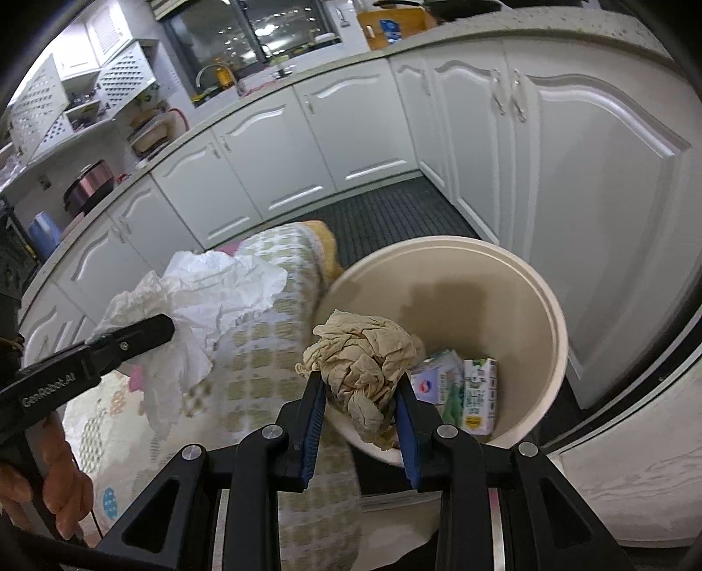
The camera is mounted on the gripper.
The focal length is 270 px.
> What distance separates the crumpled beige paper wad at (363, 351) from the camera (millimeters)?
113 mm
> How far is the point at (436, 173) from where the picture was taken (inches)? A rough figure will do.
44 in
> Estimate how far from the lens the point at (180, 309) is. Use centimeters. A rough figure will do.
16 cm
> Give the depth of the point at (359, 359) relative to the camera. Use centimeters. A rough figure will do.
11 cm
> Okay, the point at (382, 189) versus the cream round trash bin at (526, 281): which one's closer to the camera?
The cream round trash bin at (526, 281)
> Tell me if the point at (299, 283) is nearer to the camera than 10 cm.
No
